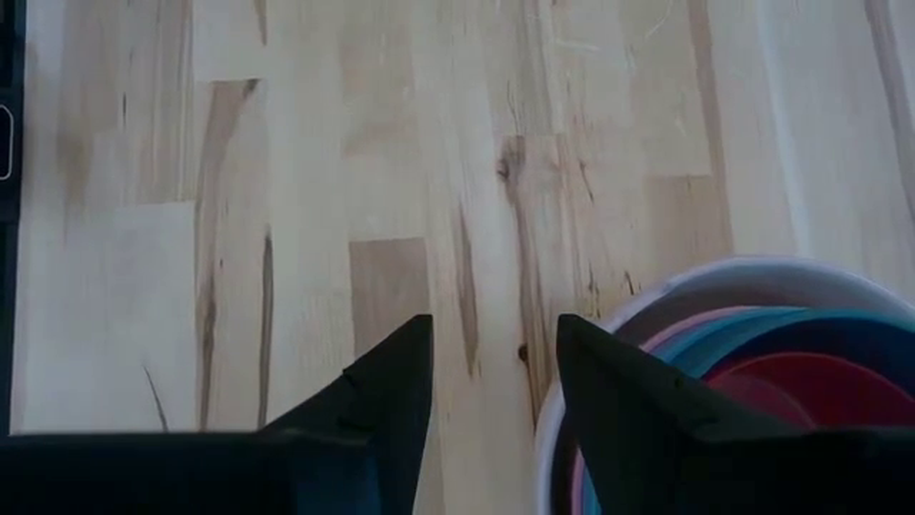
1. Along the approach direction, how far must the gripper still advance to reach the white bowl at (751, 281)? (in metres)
About 0.076 metres.
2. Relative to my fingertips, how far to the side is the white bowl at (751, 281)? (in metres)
Right by 0.108 metres.
